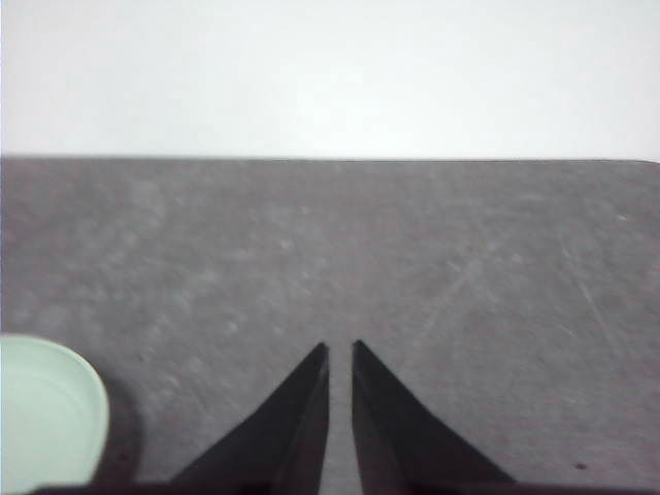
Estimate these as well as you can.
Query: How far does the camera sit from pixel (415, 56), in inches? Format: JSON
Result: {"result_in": 25.6}
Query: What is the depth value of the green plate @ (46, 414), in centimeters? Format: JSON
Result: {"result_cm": 27.5}
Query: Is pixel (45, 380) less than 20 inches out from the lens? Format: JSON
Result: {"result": true}
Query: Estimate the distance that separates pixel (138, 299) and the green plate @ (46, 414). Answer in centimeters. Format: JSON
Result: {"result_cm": 12.7}
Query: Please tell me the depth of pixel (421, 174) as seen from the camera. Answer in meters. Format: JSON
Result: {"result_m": 0.675}
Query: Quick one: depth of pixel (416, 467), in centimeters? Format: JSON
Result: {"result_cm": 6.9}
